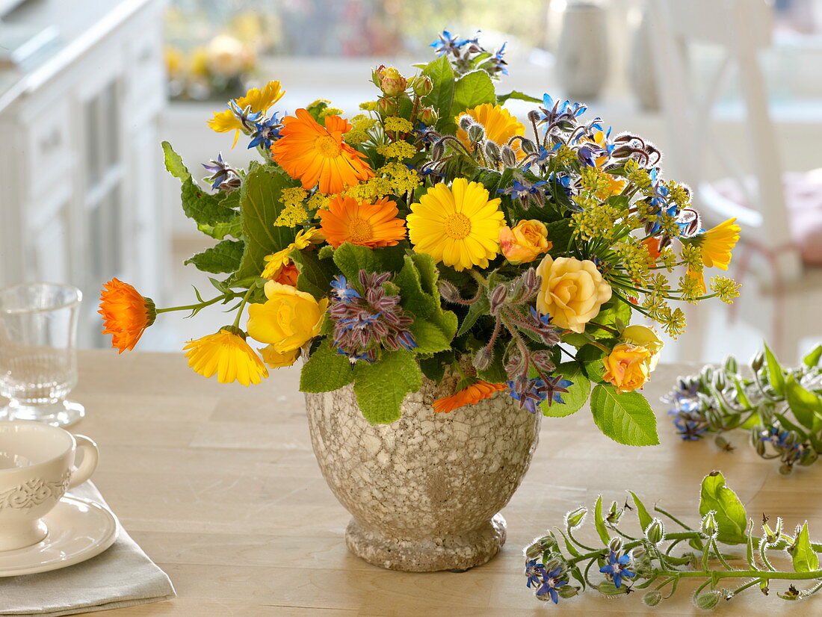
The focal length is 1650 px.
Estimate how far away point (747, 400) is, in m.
1.296
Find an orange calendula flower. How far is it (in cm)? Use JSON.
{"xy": [319, 154], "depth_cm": 95.4}
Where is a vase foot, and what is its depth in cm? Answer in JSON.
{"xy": [427, 548], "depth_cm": 107.4}
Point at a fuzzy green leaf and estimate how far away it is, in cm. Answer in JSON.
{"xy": [262, 219], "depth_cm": 99.0}
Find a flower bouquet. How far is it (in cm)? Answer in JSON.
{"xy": [441, 269], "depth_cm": 97.0}
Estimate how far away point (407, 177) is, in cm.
95.6
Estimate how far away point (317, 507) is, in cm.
118.0
